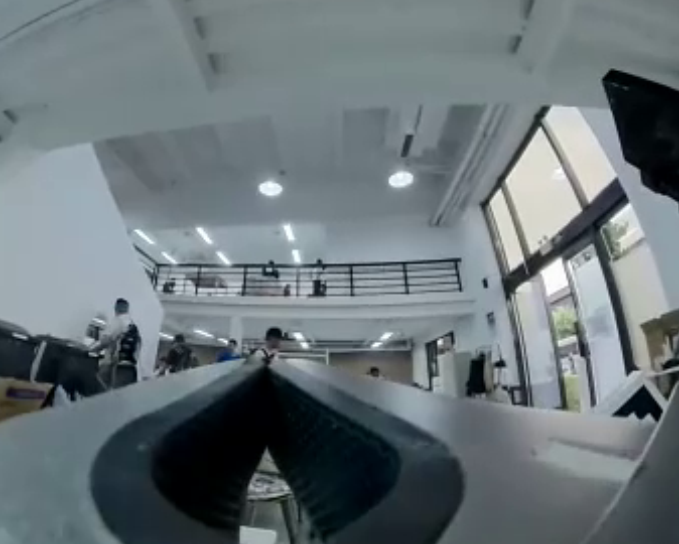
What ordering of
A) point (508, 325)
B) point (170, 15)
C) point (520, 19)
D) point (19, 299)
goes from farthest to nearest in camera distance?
point (508, 325), point (19, 299), point (520, 19), point (170, 15)

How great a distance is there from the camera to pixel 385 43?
1.372 metres

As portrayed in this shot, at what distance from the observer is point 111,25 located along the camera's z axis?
0.954 metres

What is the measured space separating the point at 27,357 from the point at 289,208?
607.7 centimetres

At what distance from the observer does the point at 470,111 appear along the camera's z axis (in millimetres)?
5075

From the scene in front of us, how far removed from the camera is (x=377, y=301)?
690.7cm

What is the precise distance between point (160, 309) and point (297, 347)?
11.895 ft

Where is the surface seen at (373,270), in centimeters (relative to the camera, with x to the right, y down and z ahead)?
(80.1, -1.7, 731.1)

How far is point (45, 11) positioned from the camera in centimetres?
73.0

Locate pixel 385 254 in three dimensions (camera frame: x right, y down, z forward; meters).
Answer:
(1.117, -0.398, 7.500)

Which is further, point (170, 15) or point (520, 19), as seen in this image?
point (520, 19)

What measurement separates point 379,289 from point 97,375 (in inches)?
232.53

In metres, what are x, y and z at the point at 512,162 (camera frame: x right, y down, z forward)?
(3.275, -1.866, 5.274)

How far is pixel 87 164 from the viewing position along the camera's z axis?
274.7 centimetres

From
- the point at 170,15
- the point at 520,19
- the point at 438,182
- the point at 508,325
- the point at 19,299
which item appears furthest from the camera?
the point at 438,182

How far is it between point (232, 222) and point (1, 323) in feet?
18.730

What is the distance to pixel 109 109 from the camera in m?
1.355

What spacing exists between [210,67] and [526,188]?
17.837 feet

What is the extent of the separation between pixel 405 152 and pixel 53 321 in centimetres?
568.1

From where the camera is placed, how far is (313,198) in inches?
283.73

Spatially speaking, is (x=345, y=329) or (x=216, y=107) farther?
(x=345, y=329)

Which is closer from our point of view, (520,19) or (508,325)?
(520,19)

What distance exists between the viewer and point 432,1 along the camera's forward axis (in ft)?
3.807
